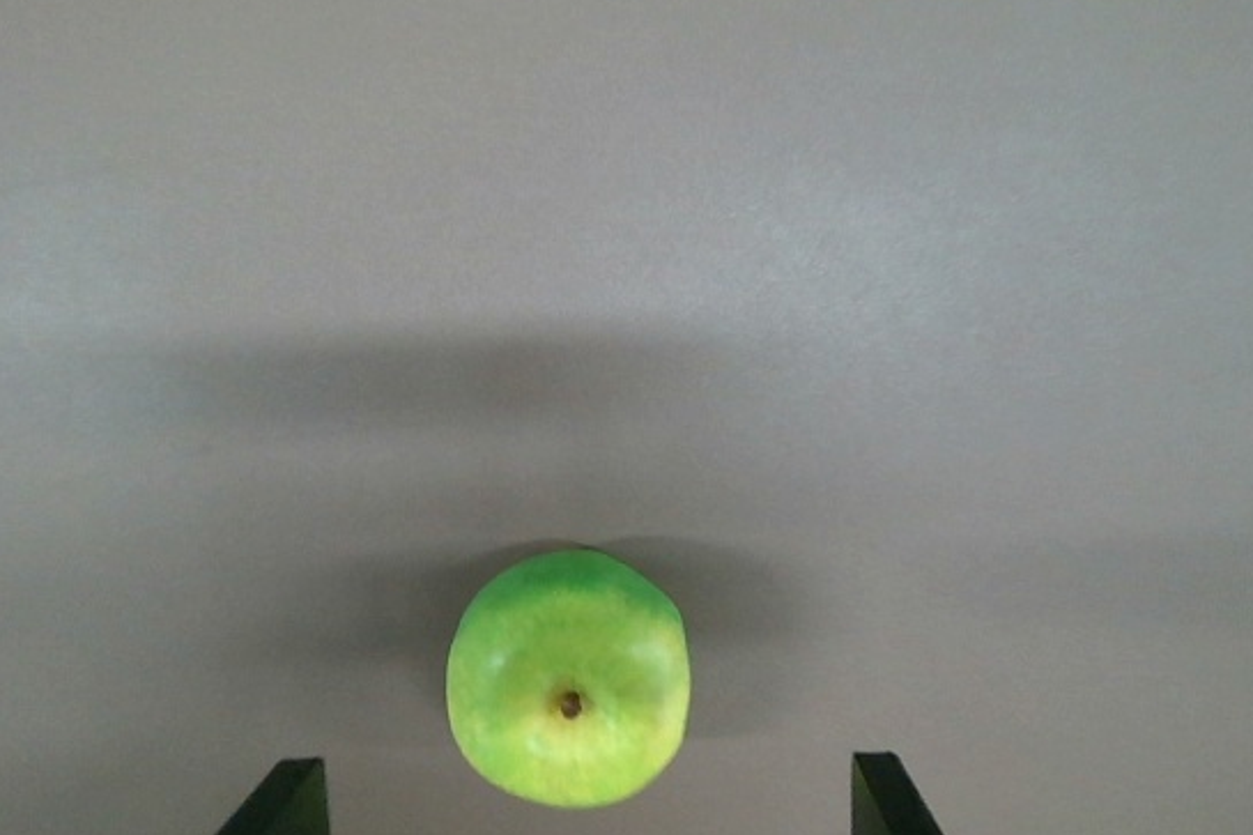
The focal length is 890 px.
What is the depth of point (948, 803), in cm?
33.5
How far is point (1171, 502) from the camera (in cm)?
31.8
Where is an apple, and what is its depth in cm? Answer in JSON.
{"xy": [569, 661], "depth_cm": 26.6}
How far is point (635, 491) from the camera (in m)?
0.320
